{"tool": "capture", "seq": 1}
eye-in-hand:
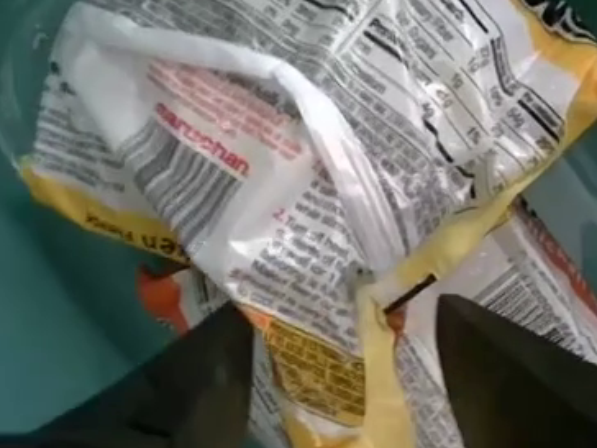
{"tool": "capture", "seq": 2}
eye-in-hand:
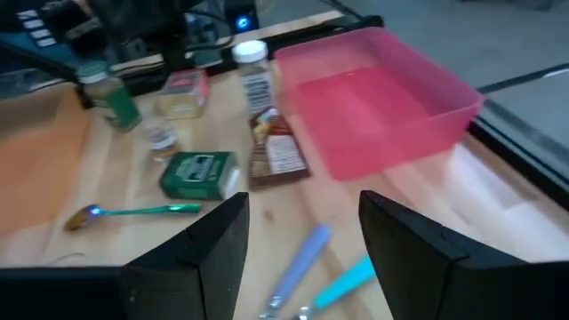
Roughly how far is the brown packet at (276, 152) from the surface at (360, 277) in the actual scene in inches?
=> 7.7 in
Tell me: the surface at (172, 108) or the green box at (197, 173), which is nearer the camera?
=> the green box at (197, 173)
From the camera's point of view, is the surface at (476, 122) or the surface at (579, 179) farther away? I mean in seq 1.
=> the surface at (579, 179)
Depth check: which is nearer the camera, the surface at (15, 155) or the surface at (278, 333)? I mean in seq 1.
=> the surface at (278, 333)
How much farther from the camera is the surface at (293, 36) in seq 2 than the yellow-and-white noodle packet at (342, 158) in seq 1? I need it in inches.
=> 22.6 in
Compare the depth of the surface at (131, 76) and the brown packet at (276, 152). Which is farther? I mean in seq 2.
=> the surface at (131, 76)
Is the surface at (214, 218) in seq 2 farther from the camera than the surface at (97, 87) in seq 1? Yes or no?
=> no
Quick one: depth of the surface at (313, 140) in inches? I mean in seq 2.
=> 15.7 in
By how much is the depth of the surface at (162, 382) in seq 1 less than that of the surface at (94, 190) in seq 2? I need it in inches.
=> 12.9 in
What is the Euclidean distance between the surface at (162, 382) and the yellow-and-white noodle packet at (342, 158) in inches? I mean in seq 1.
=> 1.7 in
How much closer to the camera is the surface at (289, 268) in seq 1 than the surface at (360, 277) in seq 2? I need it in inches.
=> 6.6 in
